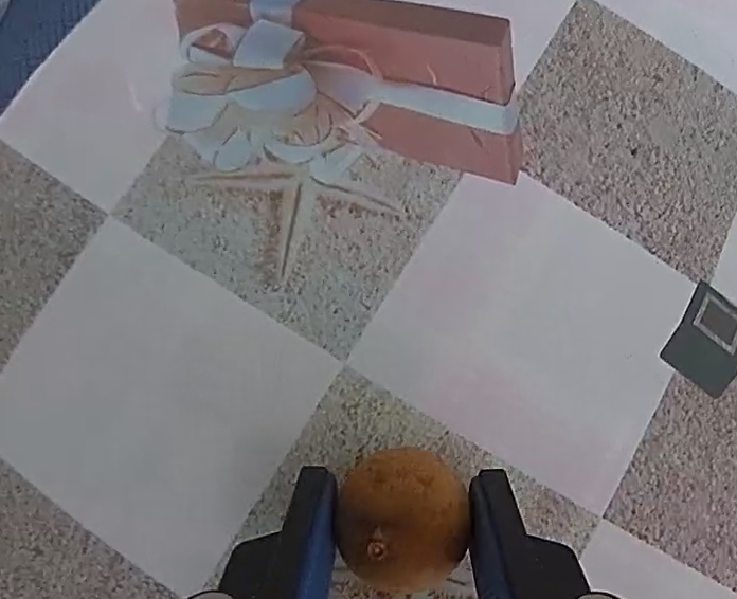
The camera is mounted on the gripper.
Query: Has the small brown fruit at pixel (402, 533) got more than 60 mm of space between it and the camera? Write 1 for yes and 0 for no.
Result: 1
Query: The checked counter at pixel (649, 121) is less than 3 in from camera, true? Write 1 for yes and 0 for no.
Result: 0
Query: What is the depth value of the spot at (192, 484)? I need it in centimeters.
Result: Approx. 13.0 cm
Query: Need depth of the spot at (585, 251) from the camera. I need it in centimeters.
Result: Approx. 14.7 cm
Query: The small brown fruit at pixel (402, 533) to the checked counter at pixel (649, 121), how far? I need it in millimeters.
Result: Approx. 124 mm
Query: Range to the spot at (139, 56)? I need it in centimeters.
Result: Approx. 15.8 cm
